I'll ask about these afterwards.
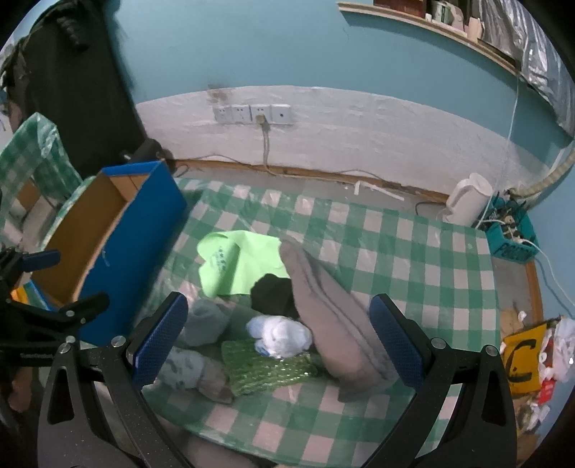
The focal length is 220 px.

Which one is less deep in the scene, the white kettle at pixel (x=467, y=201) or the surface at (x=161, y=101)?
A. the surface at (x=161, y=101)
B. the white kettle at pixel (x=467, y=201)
B

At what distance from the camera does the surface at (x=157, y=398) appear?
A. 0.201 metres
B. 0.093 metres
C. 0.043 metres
A

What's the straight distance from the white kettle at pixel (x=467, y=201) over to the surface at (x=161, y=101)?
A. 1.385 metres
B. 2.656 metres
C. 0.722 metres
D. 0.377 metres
A

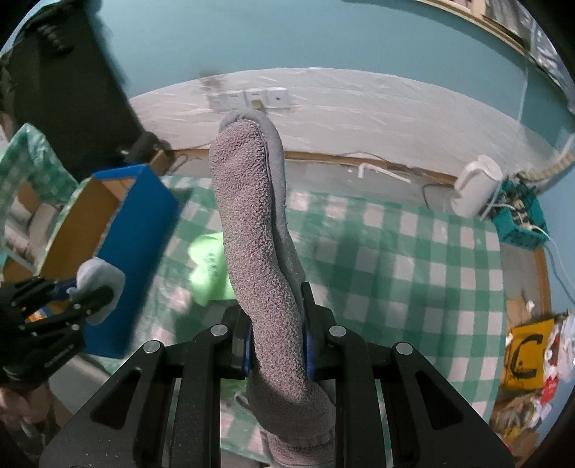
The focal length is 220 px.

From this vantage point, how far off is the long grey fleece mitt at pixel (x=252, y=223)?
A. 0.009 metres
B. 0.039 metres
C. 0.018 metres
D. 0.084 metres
D

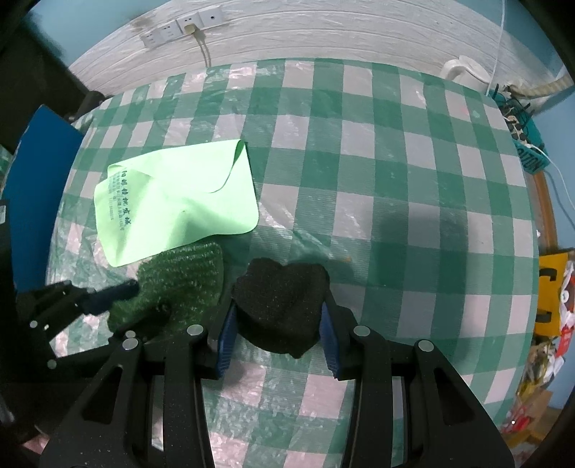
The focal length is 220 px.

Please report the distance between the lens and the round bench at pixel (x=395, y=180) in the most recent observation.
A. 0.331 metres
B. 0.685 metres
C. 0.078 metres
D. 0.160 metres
D

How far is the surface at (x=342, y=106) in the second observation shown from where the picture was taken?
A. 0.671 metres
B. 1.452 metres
A

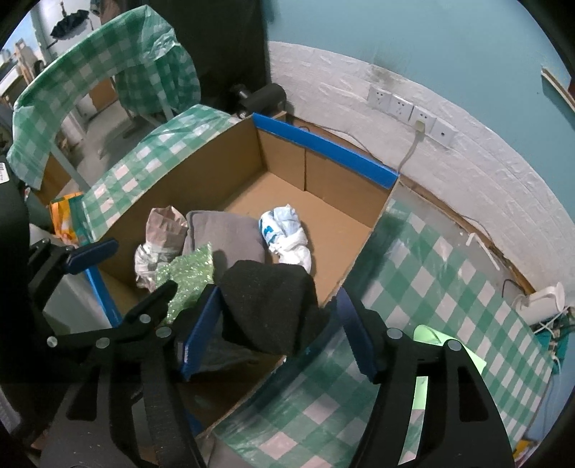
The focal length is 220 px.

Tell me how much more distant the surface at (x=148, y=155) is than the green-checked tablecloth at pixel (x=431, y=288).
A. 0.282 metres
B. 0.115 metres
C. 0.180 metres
C

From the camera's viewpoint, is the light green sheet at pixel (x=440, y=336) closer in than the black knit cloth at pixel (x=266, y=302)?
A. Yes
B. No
B

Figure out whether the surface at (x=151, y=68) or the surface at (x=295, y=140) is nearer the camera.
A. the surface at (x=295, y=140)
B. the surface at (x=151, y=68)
A

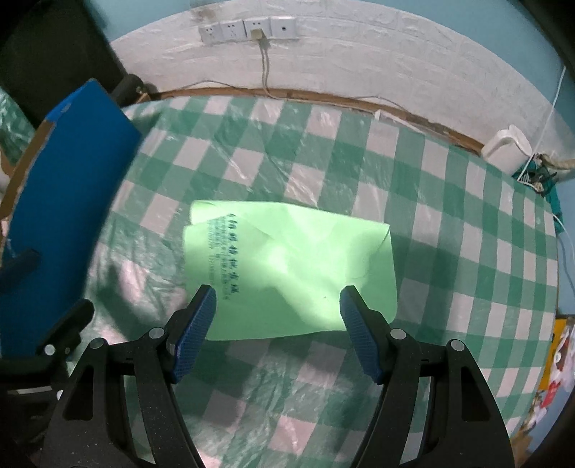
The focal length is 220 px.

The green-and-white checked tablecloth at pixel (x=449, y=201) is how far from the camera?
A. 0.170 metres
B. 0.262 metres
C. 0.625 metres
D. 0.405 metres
A

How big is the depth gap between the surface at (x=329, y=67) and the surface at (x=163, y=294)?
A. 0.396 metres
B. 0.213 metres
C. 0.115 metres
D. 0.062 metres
A

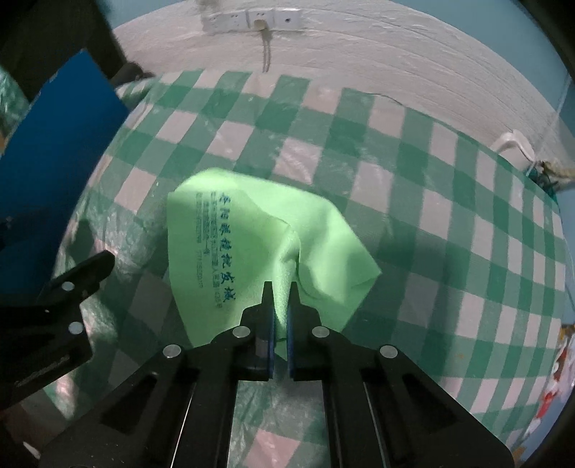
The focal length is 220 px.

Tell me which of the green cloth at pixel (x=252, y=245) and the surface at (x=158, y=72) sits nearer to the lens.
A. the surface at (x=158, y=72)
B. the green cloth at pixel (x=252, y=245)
B

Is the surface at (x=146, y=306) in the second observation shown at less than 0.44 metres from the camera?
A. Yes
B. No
A

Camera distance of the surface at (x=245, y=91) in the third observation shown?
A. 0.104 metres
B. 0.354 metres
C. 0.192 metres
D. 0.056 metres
C

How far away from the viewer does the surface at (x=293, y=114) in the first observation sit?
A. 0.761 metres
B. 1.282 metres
A

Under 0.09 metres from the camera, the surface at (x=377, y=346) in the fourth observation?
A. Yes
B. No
A

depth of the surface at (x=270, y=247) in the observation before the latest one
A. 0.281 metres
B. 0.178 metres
B

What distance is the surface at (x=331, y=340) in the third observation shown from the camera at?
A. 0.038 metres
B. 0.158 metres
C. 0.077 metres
C

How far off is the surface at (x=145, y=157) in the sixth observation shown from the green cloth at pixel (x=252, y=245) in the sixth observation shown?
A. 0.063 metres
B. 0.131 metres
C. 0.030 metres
B

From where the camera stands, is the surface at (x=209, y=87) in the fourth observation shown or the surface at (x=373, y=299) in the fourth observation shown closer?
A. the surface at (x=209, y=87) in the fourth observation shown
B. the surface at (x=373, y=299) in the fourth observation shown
B

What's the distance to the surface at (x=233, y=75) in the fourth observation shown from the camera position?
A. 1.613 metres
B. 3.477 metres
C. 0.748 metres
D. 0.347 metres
C

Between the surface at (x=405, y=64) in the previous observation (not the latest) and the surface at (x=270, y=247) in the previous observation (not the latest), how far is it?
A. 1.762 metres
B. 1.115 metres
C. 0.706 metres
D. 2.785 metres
C

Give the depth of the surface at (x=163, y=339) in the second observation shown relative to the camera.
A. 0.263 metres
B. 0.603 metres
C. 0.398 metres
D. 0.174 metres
A

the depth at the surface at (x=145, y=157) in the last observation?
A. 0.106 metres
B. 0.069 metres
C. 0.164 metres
C

